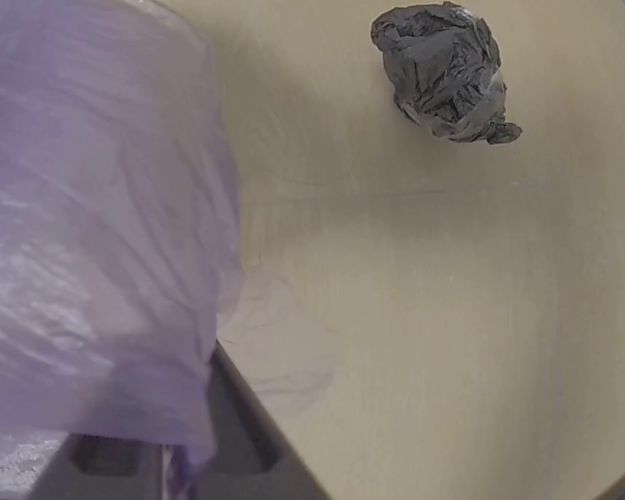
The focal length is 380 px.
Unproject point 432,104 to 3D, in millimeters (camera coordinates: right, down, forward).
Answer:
(90, -96, 263)

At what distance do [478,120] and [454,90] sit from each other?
0.112 feet

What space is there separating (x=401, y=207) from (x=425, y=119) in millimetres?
89

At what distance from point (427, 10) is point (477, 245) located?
217 mm

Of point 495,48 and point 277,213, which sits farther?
point 277,213

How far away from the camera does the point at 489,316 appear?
0.360m

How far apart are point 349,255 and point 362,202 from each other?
1.87 inches

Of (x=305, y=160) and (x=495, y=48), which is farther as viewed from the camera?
(x=305, y=160)

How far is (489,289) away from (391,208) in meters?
0.119

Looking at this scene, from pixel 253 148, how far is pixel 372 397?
0.243m

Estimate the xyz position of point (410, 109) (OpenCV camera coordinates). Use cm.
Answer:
(8.2, -10.6, 29.7)

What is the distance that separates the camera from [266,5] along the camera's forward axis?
1.145 ft

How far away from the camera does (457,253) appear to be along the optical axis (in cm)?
35.9

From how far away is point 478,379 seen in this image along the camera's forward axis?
357mm

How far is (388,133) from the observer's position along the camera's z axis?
357mm

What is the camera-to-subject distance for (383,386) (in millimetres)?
345

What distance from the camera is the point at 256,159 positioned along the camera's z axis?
0.338 m

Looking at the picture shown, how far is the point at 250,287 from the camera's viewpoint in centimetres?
33.3

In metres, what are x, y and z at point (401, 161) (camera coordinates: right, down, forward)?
(0.084, -0.077, 0.356)

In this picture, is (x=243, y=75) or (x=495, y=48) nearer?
(x=495, y=48)

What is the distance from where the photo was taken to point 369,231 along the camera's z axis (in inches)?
13.74
